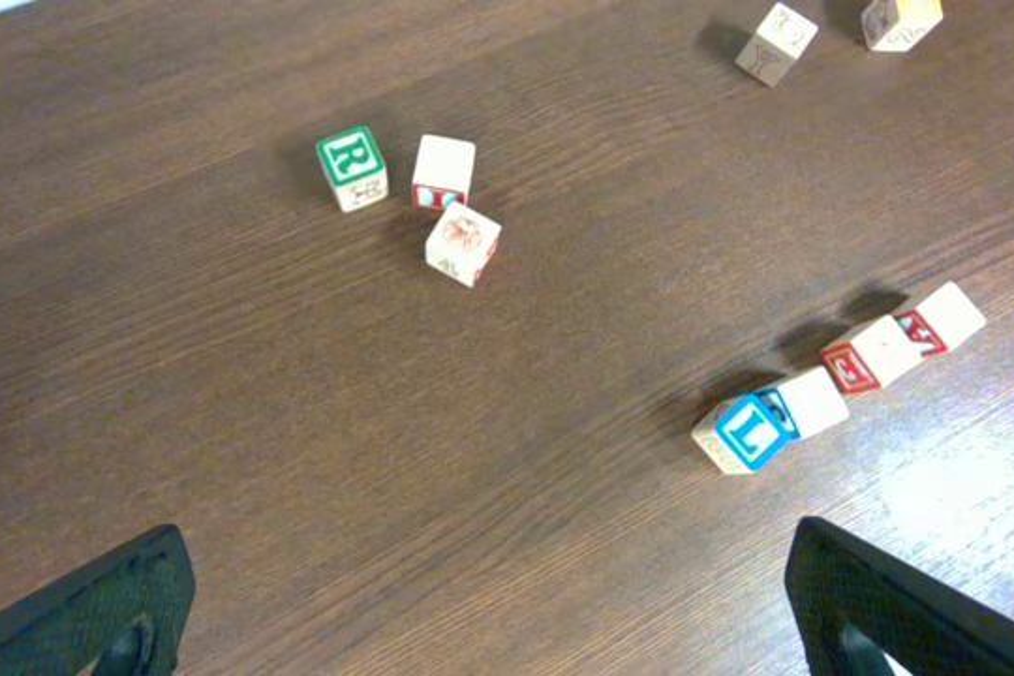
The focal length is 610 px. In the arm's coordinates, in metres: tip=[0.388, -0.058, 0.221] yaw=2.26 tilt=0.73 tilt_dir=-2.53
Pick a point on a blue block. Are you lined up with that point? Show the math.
Blue block: at (753, 430)
Going straight down, the gripper lands at: (461, 521)
Offset right in the picture ≈ 0.148 m
Offset up in the picture ≈ 0.046 m
Picture right, in the arm's axes = (cos(yaw), sin(yaw)) = (cos(2.26), sin(2.26)) = (-0.636, 0.772)
Picture up, in the arm's axes = (-sin(yaw), cos(yaw)) = (-0.772, -0.636)
Move = offset right * picture right + offset up * picture up = 0.148 * (-0.636, 0.772) + 0.046 * (-0.772, -0.636) = (-0.130, 0.085) m
New position = tip + move = (0.388, -0.058) + (-0.130, 0.085) = (0.258, 0.027) m
Length of the move = sqrt((-0.130)^2 + 0.085^2) = 0.155 m
Lined up (within 0.02 m)? 0.155 >= 0.02, so no
